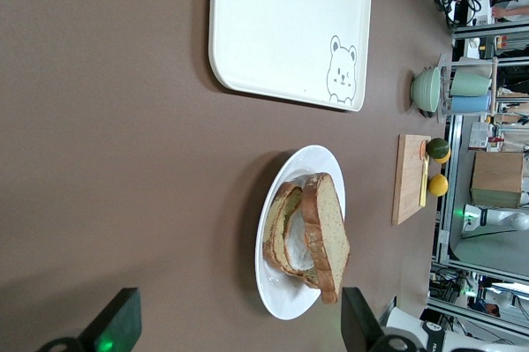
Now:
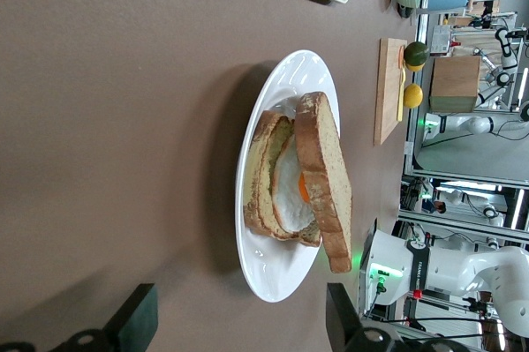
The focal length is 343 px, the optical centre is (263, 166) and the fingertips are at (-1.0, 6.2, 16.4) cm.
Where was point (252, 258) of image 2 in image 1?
[265, 281]
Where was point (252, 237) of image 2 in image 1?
[267, 268]
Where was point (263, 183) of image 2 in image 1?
[278, 228]
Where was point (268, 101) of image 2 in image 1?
[287, 176]
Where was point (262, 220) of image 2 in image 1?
[275, 255]
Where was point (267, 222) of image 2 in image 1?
[278, 257]
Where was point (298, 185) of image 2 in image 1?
[304, 235]
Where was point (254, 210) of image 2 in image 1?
[270, 245]
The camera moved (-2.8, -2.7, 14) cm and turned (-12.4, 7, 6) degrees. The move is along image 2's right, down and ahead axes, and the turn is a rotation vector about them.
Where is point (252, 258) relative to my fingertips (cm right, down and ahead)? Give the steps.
Same point in image 1: (265, 281)
Lens distortion: small
Without the rotation = (265, 281) rotated by (12.4, -7, -6) degrees = (231, 205)
Shift in y = 205 - 258 = -53 px
Pixels from centre = 205 - 166 = 39 px
Depth = (focal length × move down - pixels from centre × move ahead) / shift = (343 × (-2.7) - 39 × 14) / (-53) = (-926.1 - 546) / (-53) = -1472.1 / (-53) = 27.8 cm
Right of the camera = (x - centre x) × depth / focal length = (252 - 263) × 27.8 / 343 = -0.9 cm
Down from the camera = (y - centre y) × depth / focal length = (258 - 166) × 27.8 / 343 = 7.5 cm
Offset = (right, down, depth) - fingertips = (-0.9, 7.5, 27.8) - (-1.0, 6.2, 16.4) = (0.1, 1.3, 11.4) cm
Would closing now pinch that exact spot? no
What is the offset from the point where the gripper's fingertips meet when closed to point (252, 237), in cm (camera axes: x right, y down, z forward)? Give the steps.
Same point in image 1: (267, 268)
Lens distortion: small
Without the rotation = (267, 268) rotated by (12.4, -7, -6) degrees = (232, 192)
Shift in y = 192 - 237 = -45 px
Pixels from centre = 192 - 166 = 26 px
Depth = (focal length × move down - pixels from centre × move ahead) / shift = (343 × (-2.7) - 26 × 14) / (-45) = (-926.1 - 364) / (-45) = -1290.1 / (-45) = 28.7 cm
Right of the camera = (x - centre x) × depth / focal length = (252 - 263) × 28.7 / 343 = -0.9 cm
Down from the camera = (y - centre y) × depth / focal length = (237 - 166) × 28.7 / 343 = 5.9 cm
Offset = (right, down, depth) - fingertips = (-0.9, 5.9, 28.7) - (-1.0, 6.2, 16.4) = (0.1, -0.3, 12.3) cm
Would closing now pinch that exact spot? no
